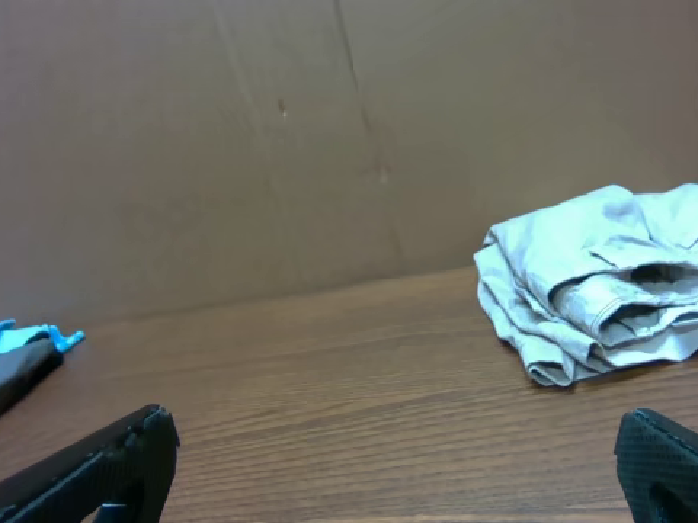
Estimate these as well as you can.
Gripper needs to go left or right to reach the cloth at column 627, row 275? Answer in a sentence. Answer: The side of the gripper that the cloth at column 627, row 275 is on is the right.
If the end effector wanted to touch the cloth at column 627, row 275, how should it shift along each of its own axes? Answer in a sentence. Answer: Measured from the fingertips in the gripper frame, the cloth at column 627, row 275 lies 20.5 cm to the right, 11.6 cm down and 30.7 cm forward.
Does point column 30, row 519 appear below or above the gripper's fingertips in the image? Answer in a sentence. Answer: Point column 30, row 519 appears below the gripper's fingertips in the image.
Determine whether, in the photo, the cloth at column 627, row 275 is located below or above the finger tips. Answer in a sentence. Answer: The cloth at column 627, row 275 appears above the finger tips in the photo.
